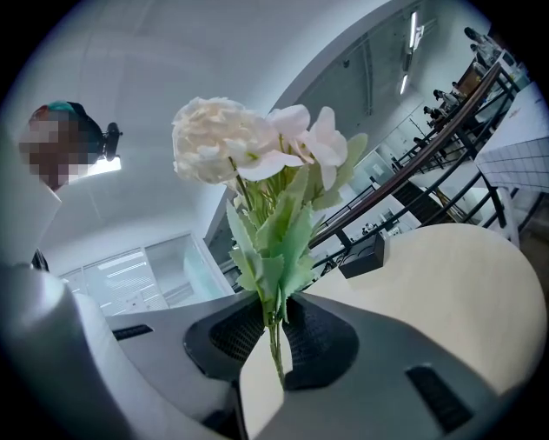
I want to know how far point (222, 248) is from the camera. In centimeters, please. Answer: 423.4 cm.
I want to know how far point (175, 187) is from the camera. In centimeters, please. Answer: 241.3 cm.
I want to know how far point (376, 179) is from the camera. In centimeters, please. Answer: 475.1 cm.
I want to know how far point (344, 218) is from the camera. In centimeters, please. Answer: 96.9 cm.
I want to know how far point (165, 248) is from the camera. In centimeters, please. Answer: 195.0 cm.
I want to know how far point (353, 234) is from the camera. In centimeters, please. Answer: 466.3 cm.
